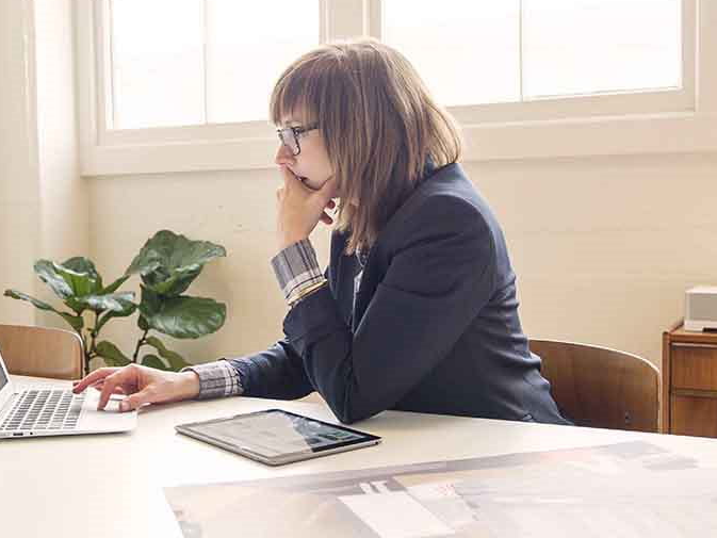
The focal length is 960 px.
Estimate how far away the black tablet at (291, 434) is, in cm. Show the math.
Endpoints: (185, 436), (380, 436)
True size: about 26.1 cm
Size in the image = 380 - 185 = 195 px
Depth = focal length * true size / size in the image = 960 * 26.1 / 195 = 128.5 cm
